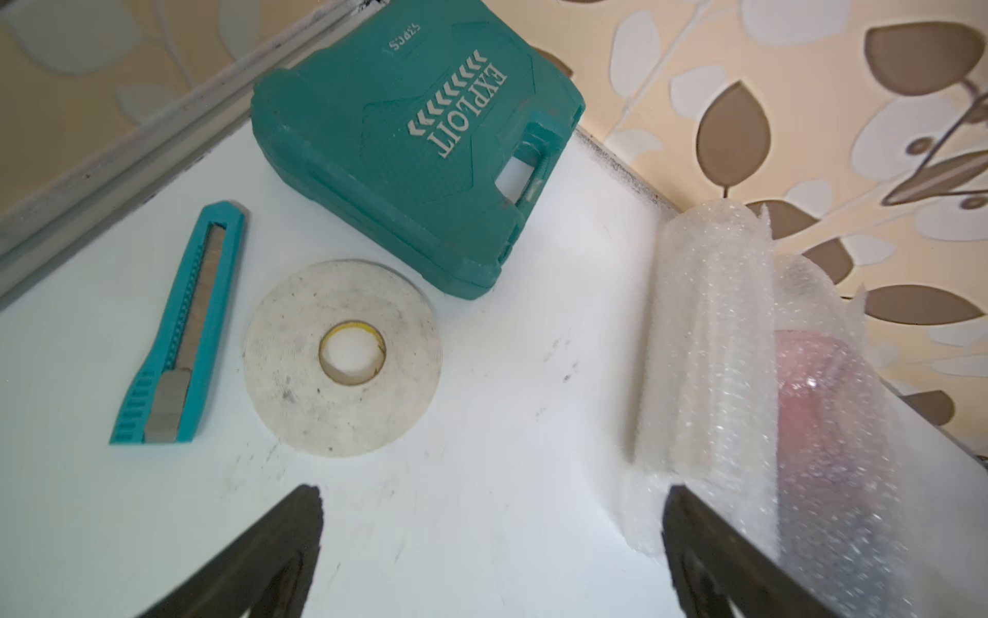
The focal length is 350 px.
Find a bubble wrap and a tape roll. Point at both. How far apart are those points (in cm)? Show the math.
Bubble wrap: at (708, 430), depth ≈ 24.5 cm
Tape roll: at (331, 419), depth ≈ 21.6 cm
Difference in the image plane ≈ 25.5 cm
Depth difference = 24.5 − 21.6 = 2.9 cm
Straight-line distance = √(difference in the image plane² + depth difference²) = √(25.5² + 2.9²) = 25.7 cm
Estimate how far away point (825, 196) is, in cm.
39.8
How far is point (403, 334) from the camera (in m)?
0.249
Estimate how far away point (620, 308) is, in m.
0.352
